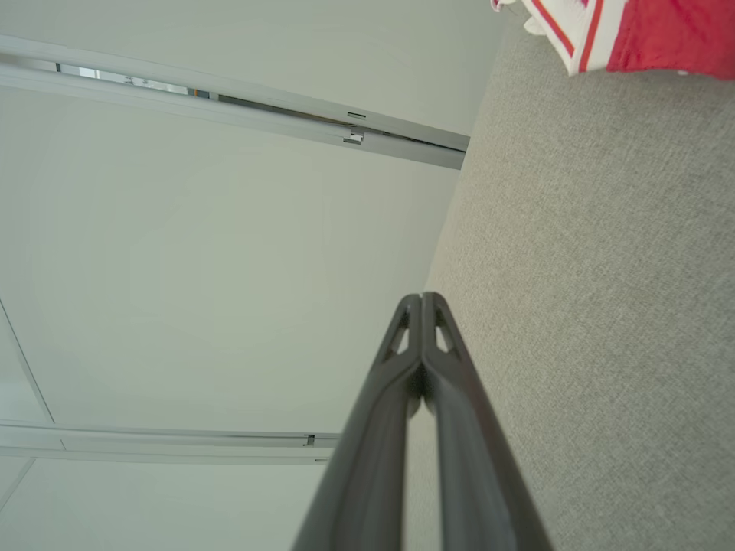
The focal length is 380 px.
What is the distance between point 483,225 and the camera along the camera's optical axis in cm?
33.2

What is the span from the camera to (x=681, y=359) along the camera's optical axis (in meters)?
0.14

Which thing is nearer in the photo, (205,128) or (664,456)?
(664,456)

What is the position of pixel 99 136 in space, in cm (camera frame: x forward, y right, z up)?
(73.9, -49.5, 25.9)

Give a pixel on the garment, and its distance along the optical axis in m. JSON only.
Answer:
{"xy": [638, 31], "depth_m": 0.137}

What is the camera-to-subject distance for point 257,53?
680mm

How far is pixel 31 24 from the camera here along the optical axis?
0.63 metres

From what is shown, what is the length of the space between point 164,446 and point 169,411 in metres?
0.16

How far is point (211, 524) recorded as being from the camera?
42.85 inches

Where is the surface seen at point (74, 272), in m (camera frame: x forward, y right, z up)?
(0.902, -0.655, 0.006)

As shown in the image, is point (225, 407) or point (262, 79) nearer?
point (262, 79)

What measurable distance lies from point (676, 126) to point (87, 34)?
2.778 ft

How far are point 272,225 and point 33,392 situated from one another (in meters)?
0.87

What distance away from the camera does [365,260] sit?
923 mm

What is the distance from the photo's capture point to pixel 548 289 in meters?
0.23

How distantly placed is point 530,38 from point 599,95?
5.21 inches

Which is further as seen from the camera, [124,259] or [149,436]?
[149,436]

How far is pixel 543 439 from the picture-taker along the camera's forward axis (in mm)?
220
